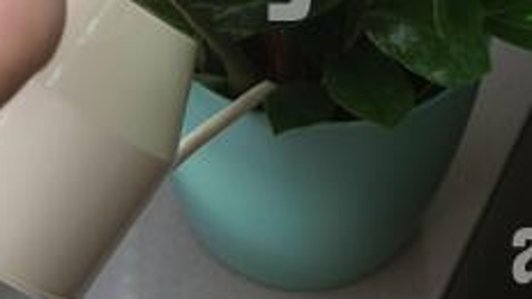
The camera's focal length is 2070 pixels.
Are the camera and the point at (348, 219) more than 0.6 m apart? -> yes
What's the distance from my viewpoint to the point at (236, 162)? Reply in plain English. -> The camera's distance to the point at (236, 162) comes out to 1.20 m.
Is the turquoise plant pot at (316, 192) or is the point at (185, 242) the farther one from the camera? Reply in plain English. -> Of the turquoise plant pot at (316, 192) and the point at (185, 242), the one farther from the camera is the point at (185, 242).
